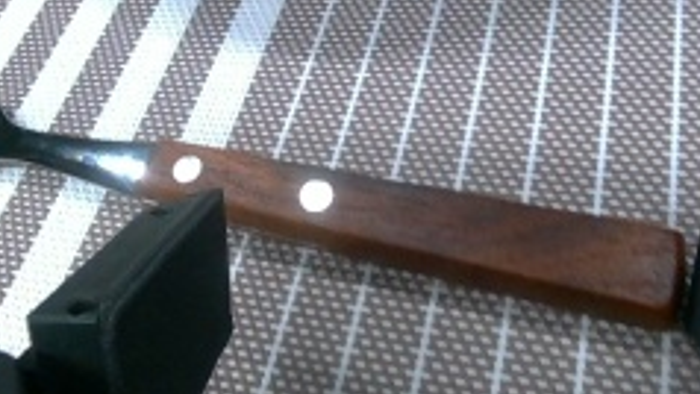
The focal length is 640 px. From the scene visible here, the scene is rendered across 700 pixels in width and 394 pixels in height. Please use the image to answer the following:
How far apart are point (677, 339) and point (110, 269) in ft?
0.274

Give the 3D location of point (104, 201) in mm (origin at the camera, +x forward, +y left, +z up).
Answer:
(137, 51, -1)

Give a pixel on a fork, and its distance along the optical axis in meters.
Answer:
(419, 224), 0.108 meters

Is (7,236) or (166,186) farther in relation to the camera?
(7,236)

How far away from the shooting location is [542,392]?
0.098 m

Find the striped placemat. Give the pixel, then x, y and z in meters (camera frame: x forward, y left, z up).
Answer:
[657,72], at (0.122, -0.061, 0.025)

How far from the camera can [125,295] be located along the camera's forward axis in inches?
2.72

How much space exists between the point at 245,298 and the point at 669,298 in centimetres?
7.2

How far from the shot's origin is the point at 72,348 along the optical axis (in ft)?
0.216

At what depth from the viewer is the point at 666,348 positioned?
97mm

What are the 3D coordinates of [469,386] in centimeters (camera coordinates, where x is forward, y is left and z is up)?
(10.2, -1.9, -3.1)

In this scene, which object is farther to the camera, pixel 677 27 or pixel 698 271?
pixel 677 27

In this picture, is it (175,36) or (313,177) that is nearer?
(313,177)

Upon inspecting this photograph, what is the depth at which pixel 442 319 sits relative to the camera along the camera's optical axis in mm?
108

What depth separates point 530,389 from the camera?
0.099m

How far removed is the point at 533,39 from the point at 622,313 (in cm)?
6.3

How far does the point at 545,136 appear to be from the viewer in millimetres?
121

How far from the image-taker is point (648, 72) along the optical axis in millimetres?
122
